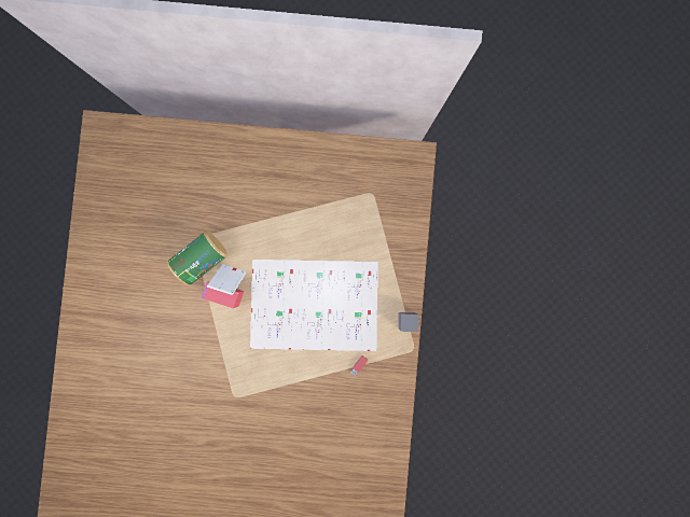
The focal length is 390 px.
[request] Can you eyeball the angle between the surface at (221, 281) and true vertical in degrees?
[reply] Roughly 41°
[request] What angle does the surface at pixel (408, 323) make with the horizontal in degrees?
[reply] Roughly 0°
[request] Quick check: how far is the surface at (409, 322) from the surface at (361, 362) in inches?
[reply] Roughly 5.7in
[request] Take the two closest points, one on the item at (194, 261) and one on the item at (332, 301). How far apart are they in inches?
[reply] Roughly 2.3in
